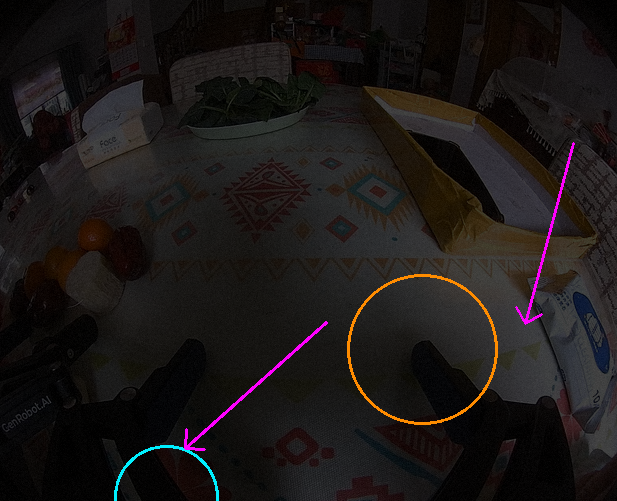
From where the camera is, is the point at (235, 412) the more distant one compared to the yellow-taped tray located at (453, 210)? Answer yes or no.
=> No
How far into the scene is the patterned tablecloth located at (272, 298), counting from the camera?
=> About 5.1 in
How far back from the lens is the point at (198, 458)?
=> About 2.8 in
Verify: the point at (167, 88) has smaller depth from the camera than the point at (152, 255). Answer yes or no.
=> No
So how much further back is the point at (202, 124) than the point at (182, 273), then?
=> About 4.7 in
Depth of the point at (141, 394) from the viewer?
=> About 2.2 in
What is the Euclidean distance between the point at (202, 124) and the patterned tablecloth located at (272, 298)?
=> About 9.9 in
